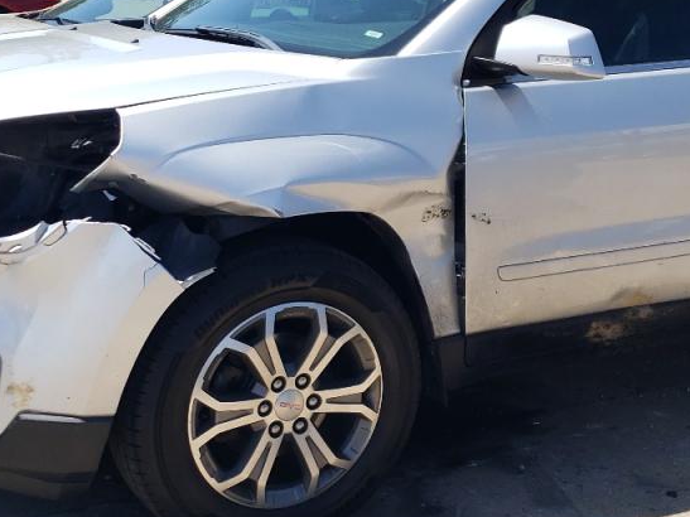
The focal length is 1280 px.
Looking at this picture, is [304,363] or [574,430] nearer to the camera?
[304,363]

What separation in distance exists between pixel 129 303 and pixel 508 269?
46.1 inches

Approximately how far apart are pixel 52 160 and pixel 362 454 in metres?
1.19

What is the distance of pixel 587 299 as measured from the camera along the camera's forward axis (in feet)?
13.2

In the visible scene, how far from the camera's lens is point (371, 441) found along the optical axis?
3.70 metres

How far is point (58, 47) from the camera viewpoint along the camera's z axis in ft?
13.3

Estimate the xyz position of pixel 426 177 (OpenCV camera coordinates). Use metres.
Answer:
(0.23, -0.23, 3.65)

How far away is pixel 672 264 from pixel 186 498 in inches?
69.1

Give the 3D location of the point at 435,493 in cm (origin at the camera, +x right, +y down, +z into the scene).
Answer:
(29, 74, 404)

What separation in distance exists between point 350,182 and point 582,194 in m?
0.79

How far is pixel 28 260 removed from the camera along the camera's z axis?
326cm

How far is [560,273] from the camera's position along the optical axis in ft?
12.9

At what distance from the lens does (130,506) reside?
12.9 feet

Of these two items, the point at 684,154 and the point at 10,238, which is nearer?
the point at 10,238

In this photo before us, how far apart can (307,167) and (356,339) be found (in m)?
0.52

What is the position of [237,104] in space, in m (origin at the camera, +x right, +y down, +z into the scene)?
(-0.28, -0.41, 3.45)

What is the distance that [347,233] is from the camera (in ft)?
12.2

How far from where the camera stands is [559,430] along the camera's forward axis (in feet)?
15.0

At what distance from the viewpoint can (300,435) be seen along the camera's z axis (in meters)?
3.59

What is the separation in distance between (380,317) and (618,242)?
868 mm

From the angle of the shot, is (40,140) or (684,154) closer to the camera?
(40,140)
